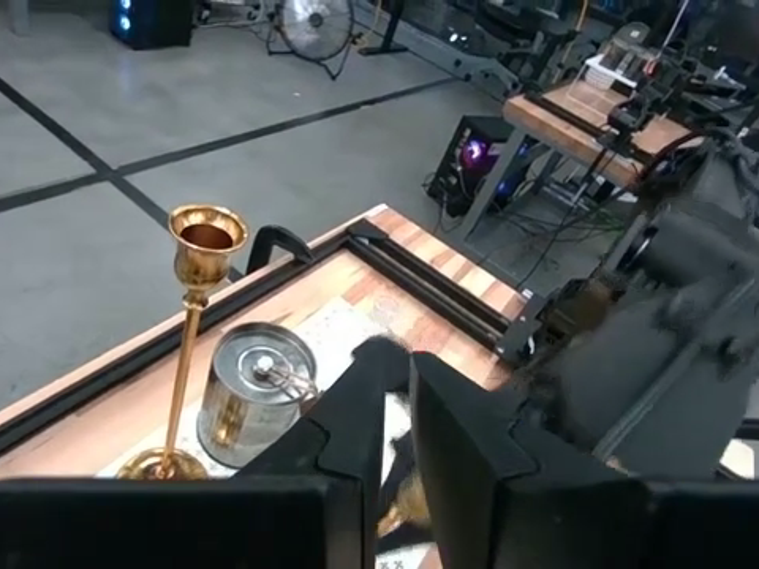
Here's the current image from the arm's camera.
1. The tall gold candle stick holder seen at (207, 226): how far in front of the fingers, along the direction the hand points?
0.124 meters
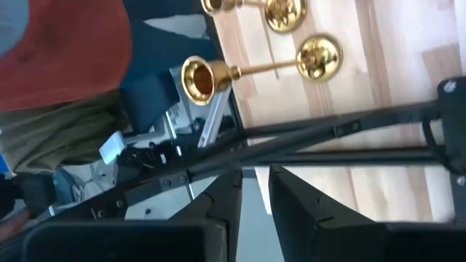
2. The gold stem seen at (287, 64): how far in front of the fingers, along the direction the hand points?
0.276 meters
